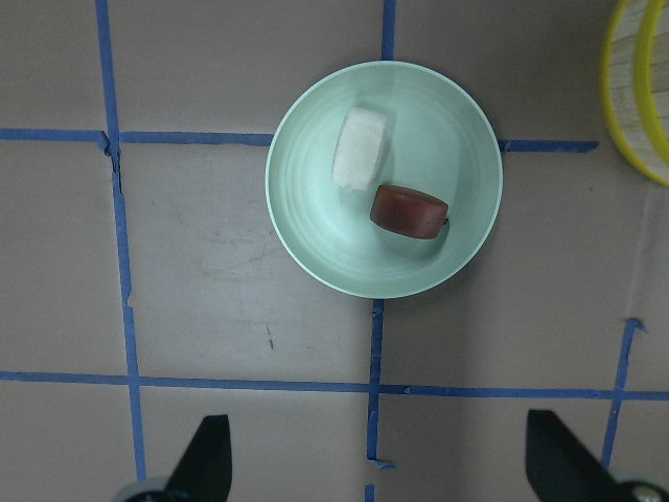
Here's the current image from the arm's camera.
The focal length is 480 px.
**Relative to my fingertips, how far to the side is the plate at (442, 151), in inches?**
right 3.0

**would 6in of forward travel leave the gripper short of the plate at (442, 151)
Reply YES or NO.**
YES.

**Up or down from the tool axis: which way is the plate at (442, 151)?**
up

